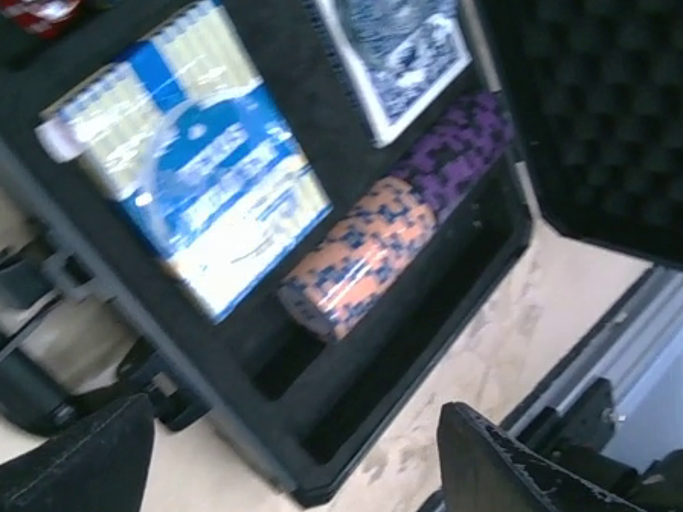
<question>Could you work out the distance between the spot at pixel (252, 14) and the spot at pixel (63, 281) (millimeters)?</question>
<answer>114</answer>
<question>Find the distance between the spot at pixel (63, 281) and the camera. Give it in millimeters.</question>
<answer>209</answer>
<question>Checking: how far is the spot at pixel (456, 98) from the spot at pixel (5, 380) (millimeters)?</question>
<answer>230</answer>
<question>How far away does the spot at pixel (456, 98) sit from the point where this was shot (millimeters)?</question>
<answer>320</answer>
